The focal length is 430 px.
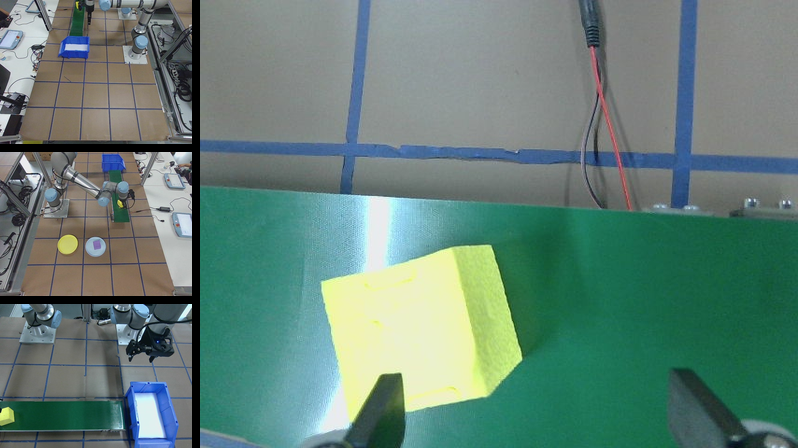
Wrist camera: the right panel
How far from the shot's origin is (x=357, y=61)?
1.118 ft

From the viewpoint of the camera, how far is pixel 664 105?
0.924ft

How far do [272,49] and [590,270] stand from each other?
12.92 inches

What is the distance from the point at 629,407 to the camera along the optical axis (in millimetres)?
199

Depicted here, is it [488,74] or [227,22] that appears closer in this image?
[488,74]

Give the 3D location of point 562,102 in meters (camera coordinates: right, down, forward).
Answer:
(0.041, -0.083, 0.298)

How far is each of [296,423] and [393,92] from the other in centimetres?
23.1

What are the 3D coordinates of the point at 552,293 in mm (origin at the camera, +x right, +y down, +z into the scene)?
(24, 35, 213)

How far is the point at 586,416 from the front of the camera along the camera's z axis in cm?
20.3

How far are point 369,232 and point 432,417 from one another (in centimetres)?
10.2

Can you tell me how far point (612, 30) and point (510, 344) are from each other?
22.2cm

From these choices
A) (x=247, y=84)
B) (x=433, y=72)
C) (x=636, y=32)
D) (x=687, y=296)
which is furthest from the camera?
(x=247, y=84)

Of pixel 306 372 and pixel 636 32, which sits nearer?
pixel 306 372

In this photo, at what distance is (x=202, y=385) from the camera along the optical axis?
0.819ft

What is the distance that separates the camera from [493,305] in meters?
0.194

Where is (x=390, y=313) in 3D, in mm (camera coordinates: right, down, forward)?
(-45, 36, 173)

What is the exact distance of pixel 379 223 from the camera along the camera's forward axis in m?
0.238

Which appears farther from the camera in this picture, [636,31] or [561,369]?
[636,31]

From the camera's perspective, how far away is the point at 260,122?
1.167 ft

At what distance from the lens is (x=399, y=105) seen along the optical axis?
0.327 metres

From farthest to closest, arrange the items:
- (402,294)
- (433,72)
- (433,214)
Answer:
1. (433,72)
2. (433,214)
3. (402,294)

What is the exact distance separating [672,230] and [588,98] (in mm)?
129

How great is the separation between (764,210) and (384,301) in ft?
0.730
